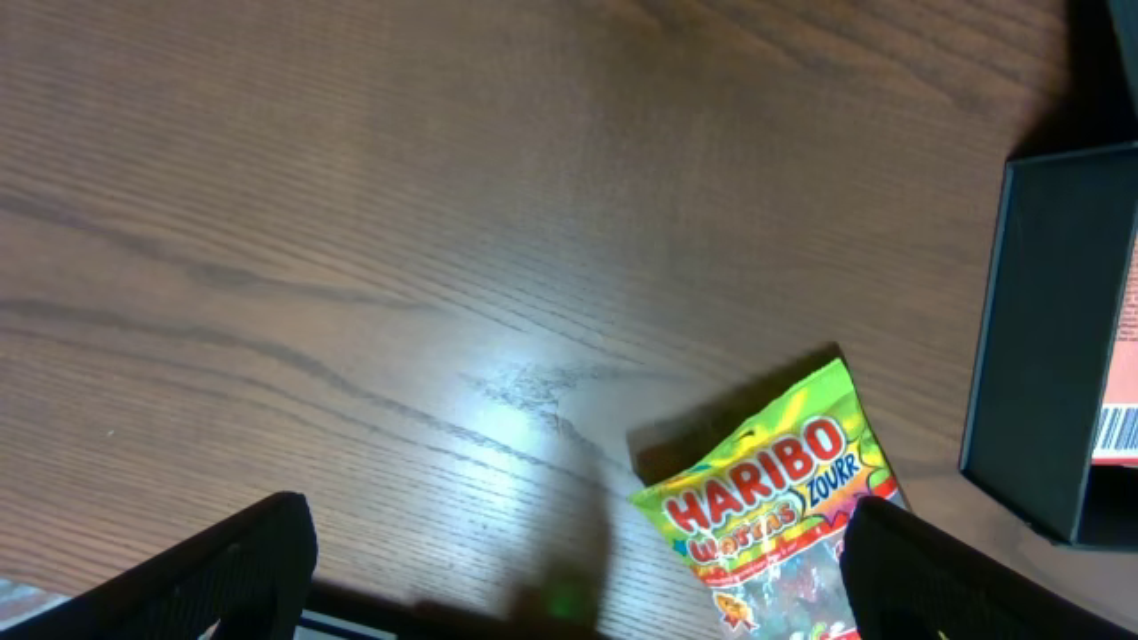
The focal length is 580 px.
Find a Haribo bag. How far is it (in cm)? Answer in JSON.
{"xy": [749, 514], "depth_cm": 32.5}
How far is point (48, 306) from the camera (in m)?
0.355
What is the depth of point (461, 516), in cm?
36.6
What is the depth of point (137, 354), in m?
0.358
